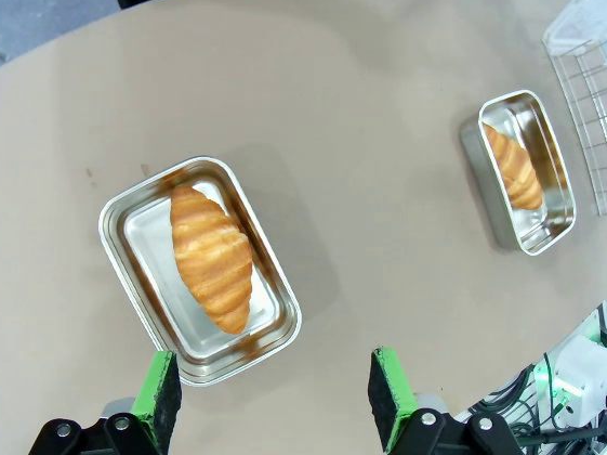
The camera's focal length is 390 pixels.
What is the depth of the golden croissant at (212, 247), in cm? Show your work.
Real span ≈ 12.3 cm
Opposite edges: (206, 197), (222, 329)
Span in the image = √((222 - 206)² + (329 - 197)²) = 133 px
Distance = focal length · real span / span in the image = 390 · 12.3 / 133 = 36.1 cm
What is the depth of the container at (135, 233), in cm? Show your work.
Real span ≈ 13.5 cm
Opposite edges: (135, 305), (266, 239)
Span in the image = √((266 - 135)² + (305 - 239)²) = 147 px
Distance = focal length · real span / span in the image = 390 · 13.5 / 147 = 35.8 cm
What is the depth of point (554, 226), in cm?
40.9
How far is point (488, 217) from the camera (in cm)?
42.3
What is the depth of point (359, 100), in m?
0.395
